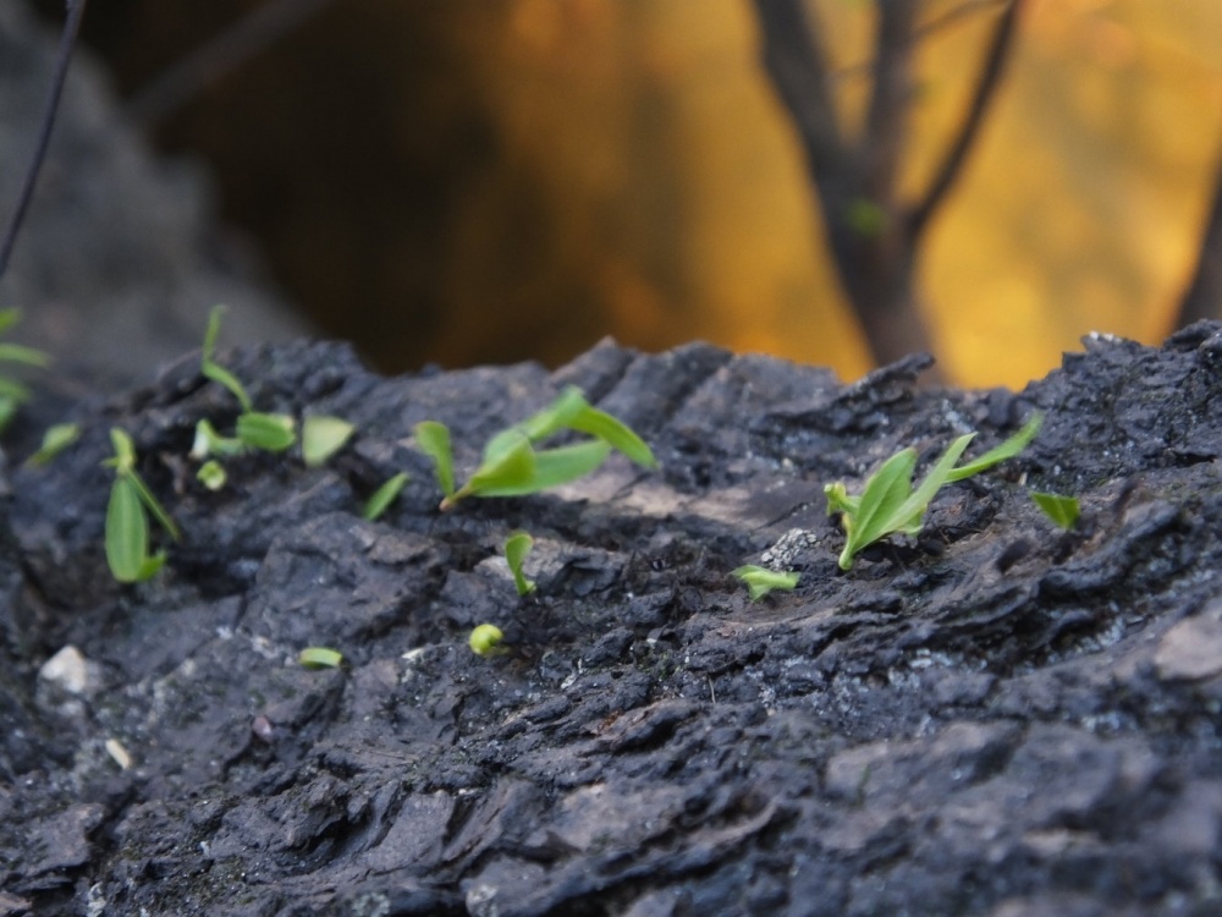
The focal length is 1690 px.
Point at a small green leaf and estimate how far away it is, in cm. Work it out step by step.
Location: (546, 470)
Edge pixels: (473, 494), (610, 449)
Size in pixels = sqrt((610 - 473)**2 + (494 - 449)**2) = 144 px
Physical size ~ 2.0 cm
Distance from the camera = focal length * physical size / size in pixels = 1690 * 2.0 / 144 = 23.5 cm
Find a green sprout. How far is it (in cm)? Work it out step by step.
Location: (527, 460)
Edge pixels: (434, 467), (637, 435)
Size in pixels = sqrt((637 - 434)**2 + (467 - 435)**2) = 206 px
Physical size ~ 2.8 cm
Distance from the camera = focal length * physical size / size in pixels = 1690 * 2.8 / 206 = 23.0 cm
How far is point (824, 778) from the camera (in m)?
0.184
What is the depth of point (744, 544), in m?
0.229
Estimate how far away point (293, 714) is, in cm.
22.5
